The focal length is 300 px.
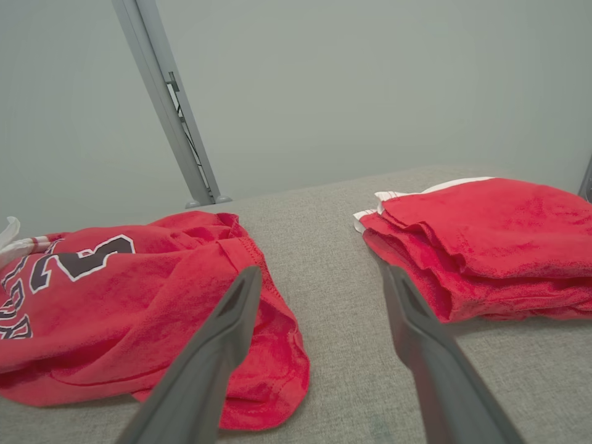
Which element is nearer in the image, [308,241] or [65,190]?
[308,241]

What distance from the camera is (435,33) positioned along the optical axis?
1.940ft

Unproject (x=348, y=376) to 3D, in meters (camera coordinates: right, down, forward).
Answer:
(0.029, 0.086, 0.162)

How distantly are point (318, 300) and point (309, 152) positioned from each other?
53.1 cm

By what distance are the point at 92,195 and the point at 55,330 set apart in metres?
0.620

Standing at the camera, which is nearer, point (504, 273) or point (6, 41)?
point (504, 273)

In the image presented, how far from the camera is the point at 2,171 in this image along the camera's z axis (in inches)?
26.54

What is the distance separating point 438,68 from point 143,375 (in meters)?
0.710

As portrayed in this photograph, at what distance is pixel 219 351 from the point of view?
71 mm

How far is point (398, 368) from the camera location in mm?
162

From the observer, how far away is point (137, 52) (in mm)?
592

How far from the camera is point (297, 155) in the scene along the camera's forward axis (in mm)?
700

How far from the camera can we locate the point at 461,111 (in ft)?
2.182

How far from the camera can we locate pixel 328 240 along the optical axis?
10.89 inches

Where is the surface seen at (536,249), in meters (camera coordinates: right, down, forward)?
(0.138, 0.015, 0.163)

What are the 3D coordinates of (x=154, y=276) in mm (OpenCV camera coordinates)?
(-86, 33, 189)

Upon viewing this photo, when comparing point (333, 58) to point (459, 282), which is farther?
point (333, 58)

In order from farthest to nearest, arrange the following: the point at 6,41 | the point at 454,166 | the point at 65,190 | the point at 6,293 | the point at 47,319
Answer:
the point at 65,190, the point at 6,41, the point at 454,166, the point at 6,293, the point at 47,319

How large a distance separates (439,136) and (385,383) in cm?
66.5

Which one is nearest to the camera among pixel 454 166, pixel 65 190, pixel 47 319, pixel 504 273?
pixel 504 273

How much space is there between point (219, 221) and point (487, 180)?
0.256 meters

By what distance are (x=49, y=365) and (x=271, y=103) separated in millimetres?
578

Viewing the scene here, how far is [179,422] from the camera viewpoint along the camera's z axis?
2.17 inches
